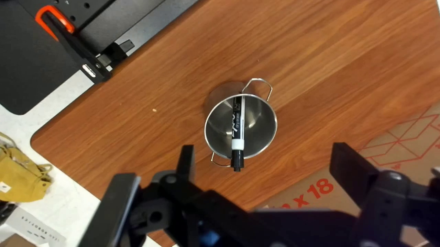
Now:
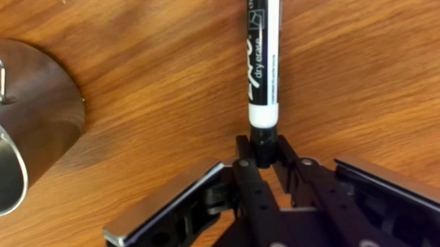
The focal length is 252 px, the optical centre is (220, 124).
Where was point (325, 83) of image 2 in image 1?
[369, 68]
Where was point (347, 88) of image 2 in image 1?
[379, 68]
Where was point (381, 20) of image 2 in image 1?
[387, 39]
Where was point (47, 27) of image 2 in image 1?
[249, 73]
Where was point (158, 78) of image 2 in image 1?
[297, 84]
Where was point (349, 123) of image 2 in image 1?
[382, 83]
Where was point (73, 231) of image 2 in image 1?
[241, 185]
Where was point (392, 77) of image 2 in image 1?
[396, 59]
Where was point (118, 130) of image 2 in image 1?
[275, 114]
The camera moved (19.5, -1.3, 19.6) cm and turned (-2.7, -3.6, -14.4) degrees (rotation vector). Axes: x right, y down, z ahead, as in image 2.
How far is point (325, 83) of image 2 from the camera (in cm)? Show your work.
Match in image 1: (369, 68)
Lens distortion: small
Without the rotation = (369, 68) rotated by (2.7, 3.6, 14.4) degrees = (404, 96)
Parallax in x = 404 - 325 = 79 px
Pixels from centre = 404 - 220 = 184 px
Depth = (focal length * move right - pixels from centre * move ahead) / parallax = (252 * 19.5 - 184 * 19.6) / 79 = (4914 - 3606.4) / 79 = 1307.6 / 79 = 16.6 cm
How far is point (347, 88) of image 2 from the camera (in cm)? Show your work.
Match in image 1: (379, 68)
Lens distortion: small
Without the rotation = (379, 68) rotated by (2.7, 3.6, 14.4) degrees = (415, 99)
Parallax in x = 415 - 347 = 68 px
Pixels from centre = 415 - 220 = 195 px
Depth = (focal length * move right - pixels from centre * move ahead) / parallax = (252 * 19.5 - 195 * 19.6) / 68 = (4914 - 3822) / 68 = 1092 / 68 = 16.1 cm
